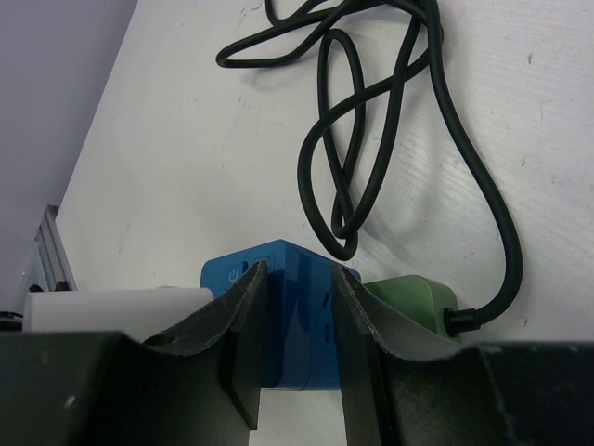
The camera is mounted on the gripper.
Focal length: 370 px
Q1. Compare the depth of the green strip at (408, 297) and the plug at (112, 308); which is closer to the camera?
A1. The plug

Q2. Looking at this photo, is the spot at pixel (35, 311) farther from the camera than the blue cube socket at (297, 345)? True or false?
A2. False

Q3. Given the spot at pixel (132, 208) and the spot at pixel (578, 206), return the one farther from the camera.
A3. The spot at pixel (132, 208)

Q4. Kindly provide the distance between the plug at (112, 308) and the green strip at (408, 297). Roughly is fine. Don't use digits.
A4. Thirteen centimetres

Q5. Report the depth value at the spot at pixel (559, 320). Roughly is fine. Don't use digits.
A5. Sixteen centimetres

Q6. Is the spot at pixel (527, 322) farther from the camera than the spot at pixel (72, 206), or is it the other way around?
A6. The spot at pixel (72, 206)

Q7. Tell me the distance from the viewpoint to the spot at pixel (238, 299). Roughly is fine. Don't use digits.
A7. Ten centimetres

Q8. What's the as-the-crow-flies distance from the spot at pixel (559, 320) to the blue cube socket at (297, 345)? Roughly is fine. Don't use digits.
A8. Eleven centimetres

